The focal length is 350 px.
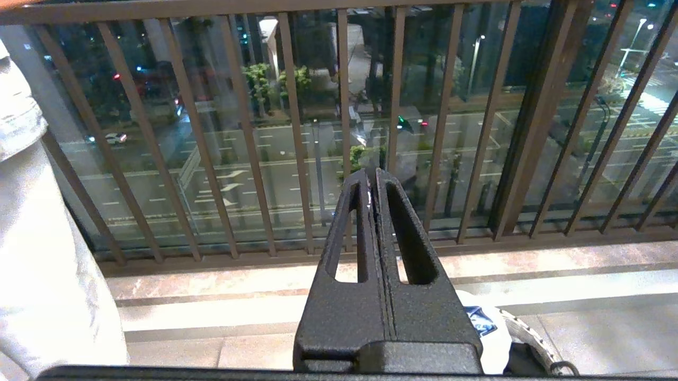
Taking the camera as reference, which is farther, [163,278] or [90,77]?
[163,278]

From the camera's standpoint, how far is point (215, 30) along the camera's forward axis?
30.62 inches

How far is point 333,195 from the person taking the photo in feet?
3.543

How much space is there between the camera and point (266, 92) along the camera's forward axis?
87.9 cm

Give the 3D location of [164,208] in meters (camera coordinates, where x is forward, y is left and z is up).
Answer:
(1.086, 0.547, -0.042)

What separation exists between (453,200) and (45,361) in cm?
107.2

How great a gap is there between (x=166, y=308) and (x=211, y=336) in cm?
20.6

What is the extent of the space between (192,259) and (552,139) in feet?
3.960

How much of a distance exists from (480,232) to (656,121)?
575 millimetres

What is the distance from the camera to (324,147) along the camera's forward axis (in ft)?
3.239

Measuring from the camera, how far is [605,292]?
1286mm

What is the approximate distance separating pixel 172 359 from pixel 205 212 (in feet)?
1.877

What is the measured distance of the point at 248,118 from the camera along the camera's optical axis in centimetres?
91.5

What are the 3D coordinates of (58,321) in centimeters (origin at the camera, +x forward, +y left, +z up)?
(60.9, 49.8, -22.6)

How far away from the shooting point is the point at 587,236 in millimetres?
1162

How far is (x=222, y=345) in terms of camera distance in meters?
1.271

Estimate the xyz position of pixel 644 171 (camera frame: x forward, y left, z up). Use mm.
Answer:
(1057, -955, 72)

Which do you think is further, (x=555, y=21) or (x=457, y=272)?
(x=457, y=272)

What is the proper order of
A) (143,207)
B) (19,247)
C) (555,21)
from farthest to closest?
1. (143,207)
2. (555,21)
3. (19,247)

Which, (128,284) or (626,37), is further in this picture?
(128,284)

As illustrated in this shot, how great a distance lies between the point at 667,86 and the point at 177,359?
5.651 feet

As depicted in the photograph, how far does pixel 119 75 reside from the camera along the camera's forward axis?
0.833m

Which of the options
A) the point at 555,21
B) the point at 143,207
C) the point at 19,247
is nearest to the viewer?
the point at 19,247
